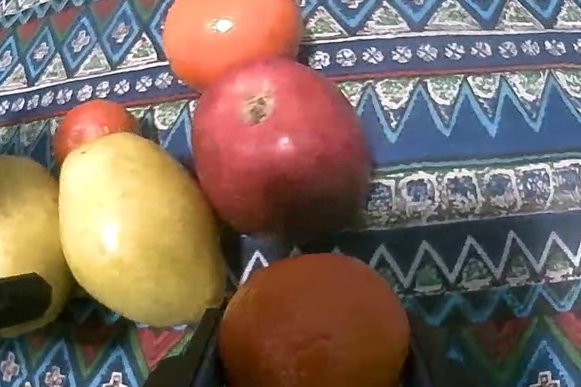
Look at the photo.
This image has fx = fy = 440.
- Cropping slivers off the image's lower edge, which object is lost sooner, the orange near (x=313, y=335) or the red apple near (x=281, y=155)?
a) the orange
b) the red apple
- a)
- Turn this picture upside down. Is the red apple then on the left or right of the green-yellow fruit near (x=139, y=225)?
a) left
b) right
- a)
- If paper is unrolled rightward across the image from beyond both, which of the red apple or the green-yellow fruit near (x=139, y=225) vanishes under it first?
a) the green-yellow fruit
b) the red apple
- a)
- Moving straight at a fixed speed, which of the red apple or the orange near (x=313, y=335) would take the camera fewer seconds to touch?
a) the orange
b) the red apple
- a)
